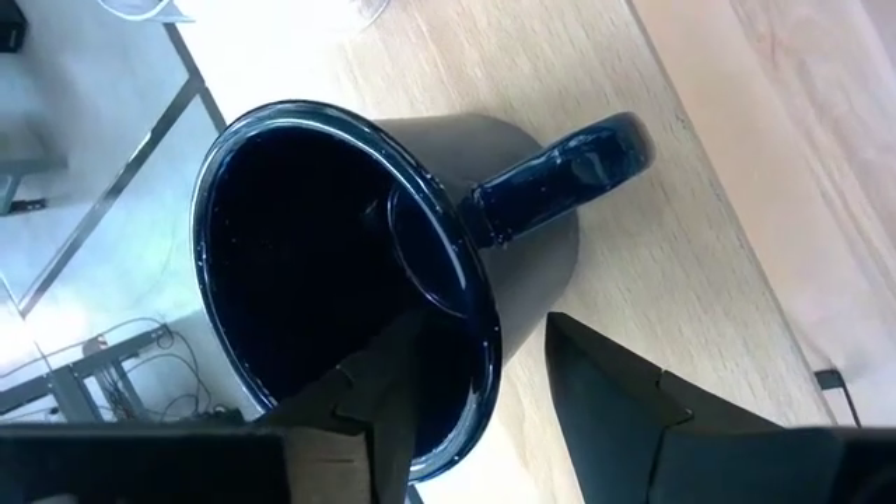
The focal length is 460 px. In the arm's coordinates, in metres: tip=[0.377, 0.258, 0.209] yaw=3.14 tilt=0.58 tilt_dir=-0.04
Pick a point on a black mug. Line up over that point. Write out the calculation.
Black mug: pixel (350, 266)
Spot straight below the gripper: (550, 285)
Offset right in the image ~ -0.062 m
Offset up in the image ~ 0.001 m
Image right, in the arm's axes = (cos(yaw), sin(yaw)) = (cos(3.14), sin(3.14)) = (-1.000, 0.002)
Image up, in the arm's axes = (-sin(yaw), cos(yaw)) = (-0.002, -1.000)
Move = offset right * image right + offset up * image up = -0.062 * (-1.000, 0.002) + 0.001 * (-0.002, -1.000) = (0.062, -0.001) m
New position = tip + move = (0.377, 0.258) + (0.062, -0.001) = (0.439, 0.257) m
Distance to move = sqrt(0.062**2 + (-0.001)**2) = 0.062 m
Lined up before the move (within 0.02 m)? 0.062 >= 0.02, so no
